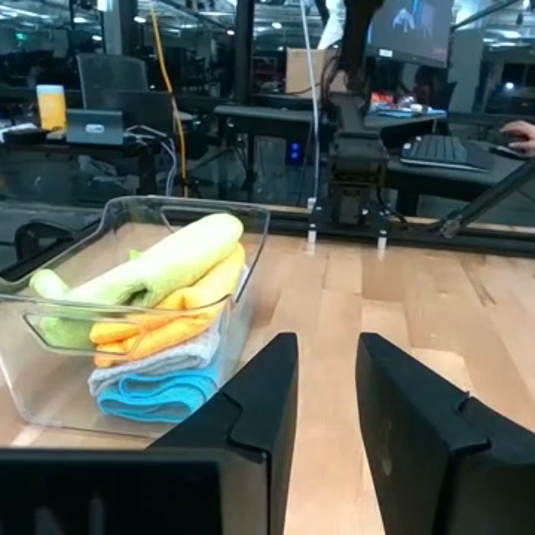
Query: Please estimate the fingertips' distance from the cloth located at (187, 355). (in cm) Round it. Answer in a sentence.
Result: The cloth located at (187, 355) sits 24 cm from the gripper's fingertips.
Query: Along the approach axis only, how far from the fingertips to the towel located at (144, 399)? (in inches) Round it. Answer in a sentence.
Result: Along the gripper's pointing direction, the towel located at (144, 399) lies ahead of the fingertips by 8 in.
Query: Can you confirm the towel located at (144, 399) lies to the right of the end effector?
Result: No
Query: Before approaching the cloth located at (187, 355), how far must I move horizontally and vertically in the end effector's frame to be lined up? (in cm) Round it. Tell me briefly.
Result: It's 8 cm to the left and 11 cm down.
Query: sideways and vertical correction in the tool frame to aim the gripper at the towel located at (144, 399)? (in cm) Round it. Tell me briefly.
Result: Move 11 cm to the left and 15 cm down.
